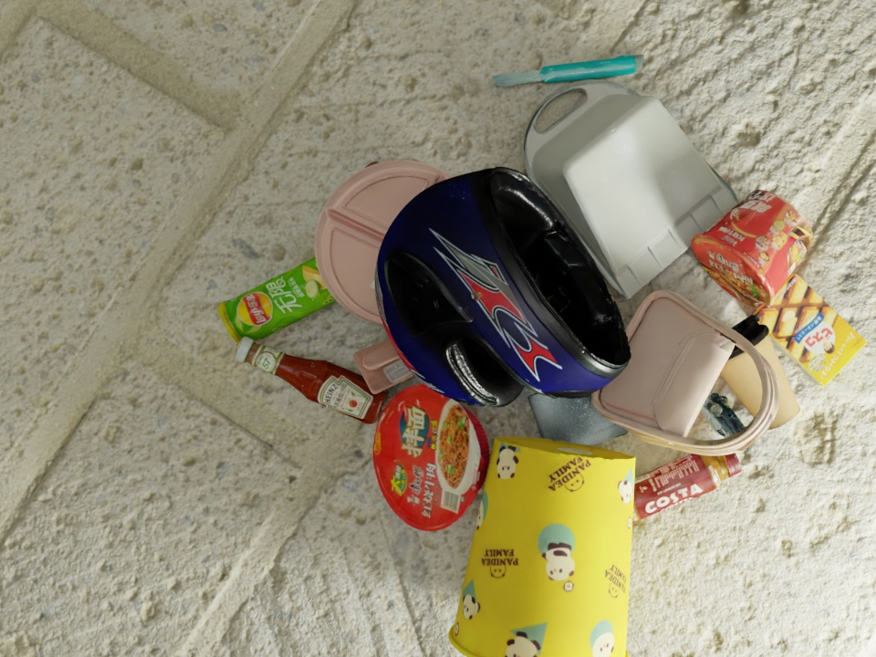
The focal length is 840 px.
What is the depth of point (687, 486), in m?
1.12
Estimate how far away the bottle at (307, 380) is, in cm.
113.3
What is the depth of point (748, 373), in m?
1.09
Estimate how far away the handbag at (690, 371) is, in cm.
107.4
